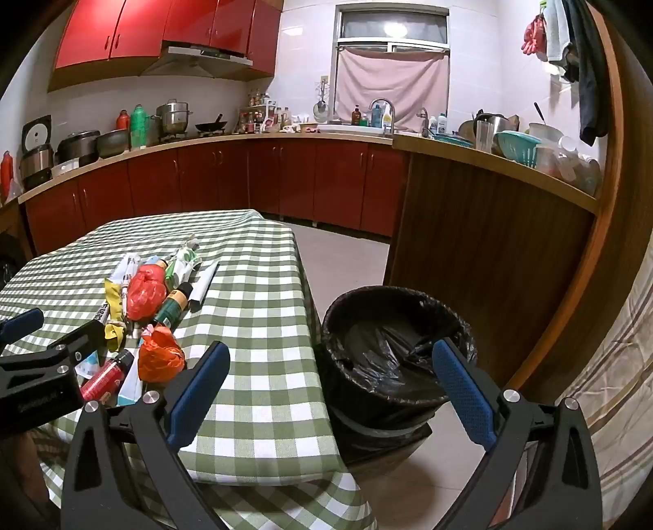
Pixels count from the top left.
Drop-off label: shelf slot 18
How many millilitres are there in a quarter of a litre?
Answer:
There are 250 millilitres in a quarter of a litre.
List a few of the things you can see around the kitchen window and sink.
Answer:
Pink curtain, tap, bottles, hanging cloths
For this image, is the wooden counter @ (489, 228) less than 40 cm away from the camera?
Answer:
Nope
How much distance separates the camera from the orange bag @ (159, 359) in cm? Leave out the unit.
Answer:
14.9
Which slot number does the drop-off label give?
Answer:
Slot 18
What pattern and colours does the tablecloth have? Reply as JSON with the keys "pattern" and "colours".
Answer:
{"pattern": "checked", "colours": ["green", "white"]}
Judging from the image, how far is pixel (439, 428) from the wooden counter @ (489, 228) in cm? Leave out the unit.
Answer:
65.7
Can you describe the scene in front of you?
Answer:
I'm in a kitchen with a curved run of glossy red cabinets and a countertop holding pots, bottles and dishes. In front of me is a cloth-covered table with a pile of wrappers, tubes and crumpled bags on it, and a black bin lined with a plastic bag stands beside it. Black gripper jaws with blue pads are visible at the lower edges of the view.
